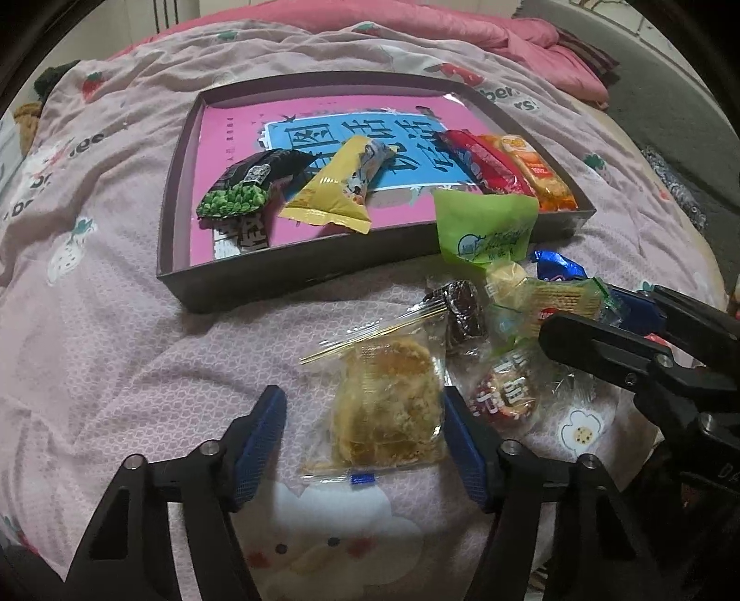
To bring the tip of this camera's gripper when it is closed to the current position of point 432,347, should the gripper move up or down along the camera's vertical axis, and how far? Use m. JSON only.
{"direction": "up", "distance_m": 0.021}

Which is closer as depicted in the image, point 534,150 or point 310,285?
point 310,285

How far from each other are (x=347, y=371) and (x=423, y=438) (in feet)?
0.132

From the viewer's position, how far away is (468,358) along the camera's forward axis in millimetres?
132

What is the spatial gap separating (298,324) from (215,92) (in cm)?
25.0

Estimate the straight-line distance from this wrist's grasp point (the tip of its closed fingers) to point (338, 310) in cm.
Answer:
4.0

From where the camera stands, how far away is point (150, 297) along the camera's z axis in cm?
11.7

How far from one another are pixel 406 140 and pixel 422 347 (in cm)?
18.1

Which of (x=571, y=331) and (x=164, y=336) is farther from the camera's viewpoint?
(x=164, y=336)

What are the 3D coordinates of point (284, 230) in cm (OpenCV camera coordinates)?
(-4.4, -4.7, 14.8)

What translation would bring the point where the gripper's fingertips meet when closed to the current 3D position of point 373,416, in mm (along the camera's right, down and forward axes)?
(4, 2, -31)

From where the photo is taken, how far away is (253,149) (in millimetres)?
178

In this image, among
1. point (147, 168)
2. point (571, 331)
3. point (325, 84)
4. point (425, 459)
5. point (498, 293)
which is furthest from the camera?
point (325, 84)

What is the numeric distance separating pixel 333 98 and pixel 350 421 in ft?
0.952

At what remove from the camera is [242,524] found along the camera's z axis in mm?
87

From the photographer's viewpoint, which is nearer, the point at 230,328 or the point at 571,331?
the point at 571,331

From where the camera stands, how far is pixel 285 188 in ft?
0.518

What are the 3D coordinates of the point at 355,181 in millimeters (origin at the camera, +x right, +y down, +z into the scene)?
(-4, -63, 122)

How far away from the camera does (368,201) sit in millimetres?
165

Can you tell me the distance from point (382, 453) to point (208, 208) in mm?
152

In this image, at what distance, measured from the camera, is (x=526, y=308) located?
0.106 m

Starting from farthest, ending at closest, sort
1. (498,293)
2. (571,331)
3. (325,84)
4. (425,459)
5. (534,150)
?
(325,84) > (534,150) > (498,293) > (425,459) > (571,331)

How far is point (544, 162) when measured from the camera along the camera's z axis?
18.6cm

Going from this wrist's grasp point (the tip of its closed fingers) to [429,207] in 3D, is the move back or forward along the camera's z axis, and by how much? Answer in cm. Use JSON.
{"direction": "forward", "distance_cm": 4.0}

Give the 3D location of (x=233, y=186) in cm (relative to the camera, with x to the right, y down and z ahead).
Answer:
(-7.0, -7.0, 13.0)

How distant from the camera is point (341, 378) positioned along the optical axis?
0.117 metres
